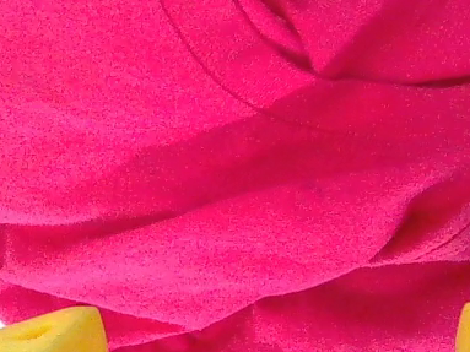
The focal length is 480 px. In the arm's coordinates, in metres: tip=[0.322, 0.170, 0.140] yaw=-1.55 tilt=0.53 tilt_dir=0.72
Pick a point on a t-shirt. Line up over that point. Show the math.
T-shirt: at (290, 135)
Spot straight below the gripper: (352, 244)
Error right in the picture ≈ -0.023 m
Error up in the picture ≈ 0.035 m
Picture right, in the arm's axes = (cos(yaw), sin(yaw)) = (cos(-1.55), sin(-1.55)) = (0.021, -1.000)
Picture up, in the arm's axes = (-sin(yaw), cos(yaw)) = (1.000, 0.021)
Move = error right · picture right + error up · picture up = -0.023 · (0.021, -1.000) + 0.035 · (1.000, 0.021) = (0.035, 0.024) m
New position = tip + move = (0.322, 0.170) + (0.035, 0.024) = (0.357, 0.194) m
Distance to move = √(0.035² + 0.024²) = 0.042 m
Already lined up (within 0.02 m)? 0.042 ≥ 0.02, so no
